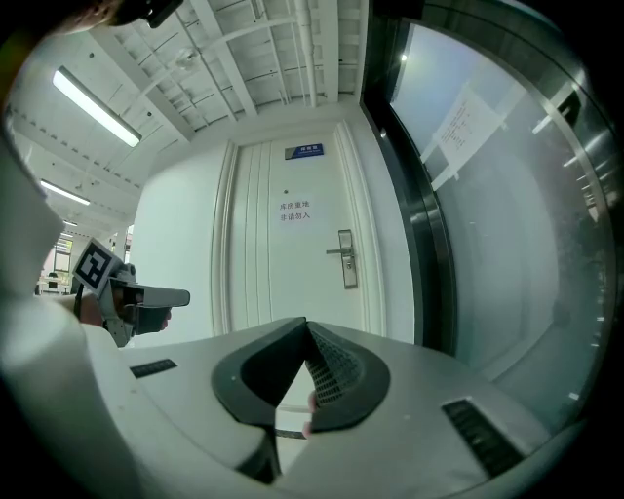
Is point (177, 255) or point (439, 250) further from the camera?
point (177, 255)

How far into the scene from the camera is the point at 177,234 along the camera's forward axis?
36.78 inches

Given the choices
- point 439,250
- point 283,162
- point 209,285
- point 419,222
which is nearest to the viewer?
point 439,250

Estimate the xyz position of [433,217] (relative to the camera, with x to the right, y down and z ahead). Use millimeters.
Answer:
(670, -170, 663)

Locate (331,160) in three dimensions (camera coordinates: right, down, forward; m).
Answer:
(0.142, -0.638, 0.960)

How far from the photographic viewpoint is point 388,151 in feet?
2.77

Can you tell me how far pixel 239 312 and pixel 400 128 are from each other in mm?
1629

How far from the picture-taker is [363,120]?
3.218 ft

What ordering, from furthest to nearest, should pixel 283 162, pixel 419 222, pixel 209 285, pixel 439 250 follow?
pixel 283 162 > pixel 209 285 > pixel 419 222 > pixel 439 250

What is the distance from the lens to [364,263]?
77.2 centimetres

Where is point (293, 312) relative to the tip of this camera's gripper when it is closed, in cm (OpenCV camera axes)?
(-9.2, 30.9, 69.0)

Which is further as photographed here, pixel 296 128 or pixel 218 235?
pixel 296 128

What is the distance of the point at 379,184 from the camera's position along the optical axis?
2.797ft

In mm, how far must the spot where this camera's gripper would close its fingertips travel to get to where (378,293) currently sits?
738

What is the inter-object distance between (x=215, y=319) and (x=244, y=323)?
0.633ft

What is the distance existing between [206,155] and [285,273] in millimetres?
1335

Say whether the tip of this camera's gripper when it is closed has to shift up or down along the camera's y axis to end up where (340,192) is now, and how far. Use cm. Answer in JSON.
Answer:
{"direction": "up", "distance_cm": 41.8}

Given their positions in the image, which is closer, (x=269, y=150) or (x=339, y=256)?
(x=339, y=256)

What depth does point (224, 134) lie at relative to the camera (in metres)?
1.10

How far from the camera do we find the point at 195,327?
2.579 ft

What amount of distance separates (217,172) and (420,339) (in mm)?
1783

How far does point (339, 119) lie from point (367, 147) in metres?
0.40

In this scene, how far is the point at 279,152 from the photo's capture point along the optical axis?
101.8 cm

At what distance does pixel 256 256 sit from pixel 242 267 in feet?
0.40

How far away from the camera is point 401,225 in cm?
79.4

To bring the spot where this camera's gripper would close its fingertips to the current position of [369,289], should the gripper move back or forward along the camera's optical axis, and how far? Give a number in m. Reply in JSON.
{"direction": "forward", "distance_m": 0.635}

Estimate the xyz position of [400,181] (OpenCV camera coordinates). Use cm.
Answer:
(55.2, -41.7, 78.7)
